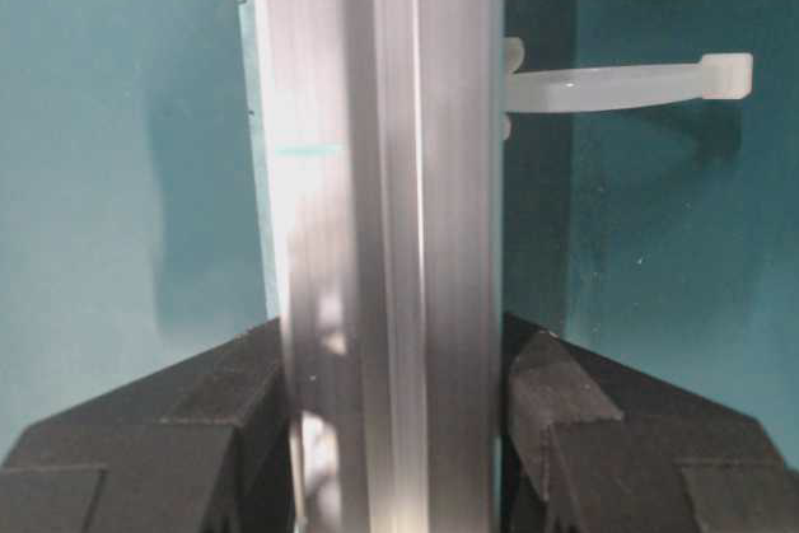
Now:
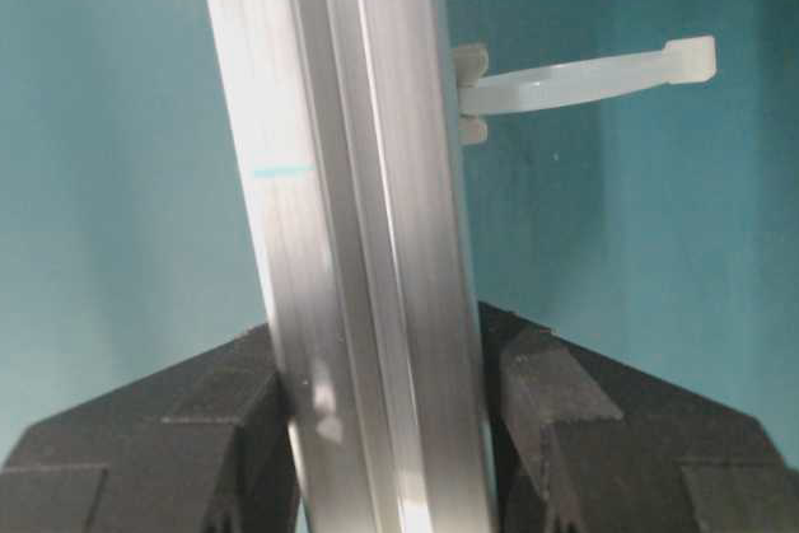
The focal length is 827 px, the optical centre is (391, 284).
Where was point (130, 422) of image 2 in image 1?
on the gripper
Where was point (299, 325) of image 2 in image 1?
moved
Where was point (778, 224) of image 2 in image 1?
out of view
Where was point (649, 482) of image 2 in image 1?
on the gripper
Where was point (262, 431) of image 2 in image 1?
on the gripper
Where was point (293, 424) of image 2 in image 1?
moved
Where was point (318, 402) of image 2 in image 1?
moved
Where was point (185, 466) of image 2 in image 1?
on the gripper
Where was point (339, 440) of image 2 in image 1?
moved
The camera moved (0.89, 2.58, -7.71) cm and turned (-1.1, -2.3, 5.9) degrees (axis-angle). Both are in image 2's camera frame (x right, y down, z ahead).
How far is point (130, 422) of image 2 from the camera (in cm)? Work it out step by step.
Same point in image 1: it moves with the camera, so can't triangulate
Depth ≈ 9.1 cm
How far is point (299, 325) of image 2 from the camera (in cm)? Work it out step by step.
Same point in image 1: it moved, so can't triangulate
Depth ≈ 11.0 cm
